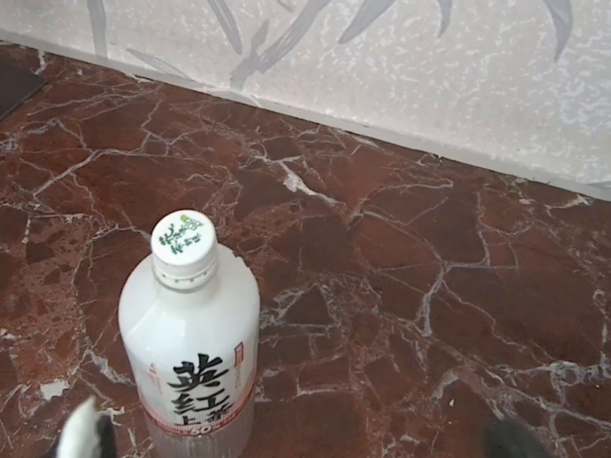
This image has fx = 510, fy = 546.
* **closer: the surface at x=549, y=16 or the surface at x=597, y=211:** the surface at x=549, y=16
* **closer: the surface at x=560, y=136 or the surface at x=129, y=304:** the surface at x=129, y=304
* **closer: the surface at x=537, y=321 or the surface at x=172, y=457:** the surface at x=172, y=457
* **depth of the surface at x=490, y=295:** 51.7 centimetres
